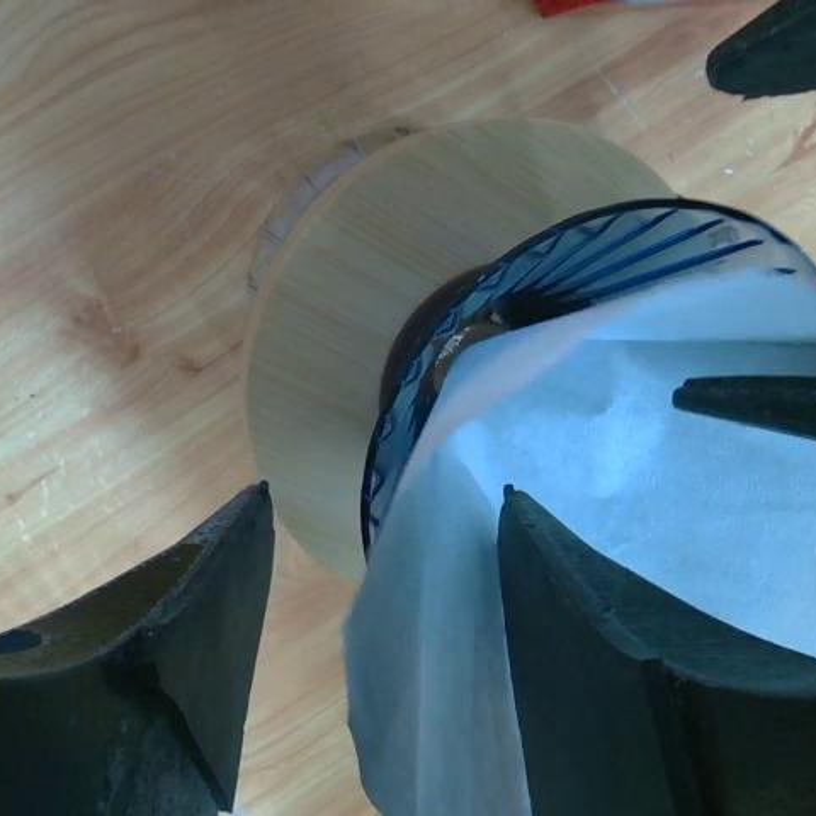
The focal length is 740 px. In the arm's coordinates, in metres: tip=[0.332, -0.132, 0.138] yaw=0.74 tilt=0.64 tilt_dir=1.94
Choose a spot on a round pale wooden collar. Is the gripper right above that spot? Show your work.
Round pale wooden collar: at (451, 194)
Where the gripper would land: (364, 468)
Error right in the picture ≈ 0.018 m
Error up in the picture ≈ 0.060 m
Picture right, in the arm's axes = (cos(yaw), sin(yaw)) = (cos(0.74), sin(0.74)) = (0.738, 0.674)
Picture up, in the arm's axes = (-sin(yaw), cos(yaw)) = (-0.674, 0.738)
Move = error right * picture right + error up * picture up = 0.018 * (0.738, 0.674) + 0.060 * (-0.674, 0.738) = (-0.027, 0.056) m
Target = tip + move = (0.332, -0.132) + (-0.027, 0.056) = (0.305, -0.076) m
Length of the move = sqrt((-0.027)^2 + 0.056^2) = 0.062 m
Lined up (within 0.02 m)? 0.062 >= 0.02, so no
